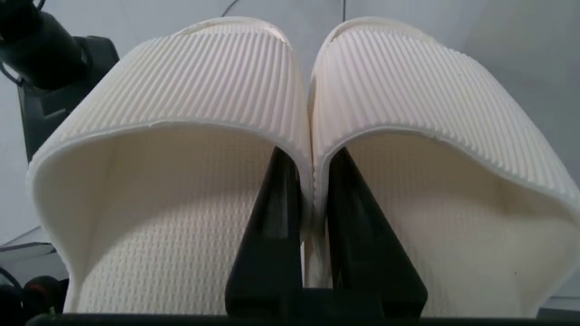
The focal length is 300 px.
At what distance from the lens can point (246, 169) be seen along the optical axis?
0.138 metres

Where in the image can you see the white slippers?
(182, 118)

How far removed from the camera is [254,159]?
14.1 cm

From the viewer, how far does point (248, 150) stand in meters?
0.139
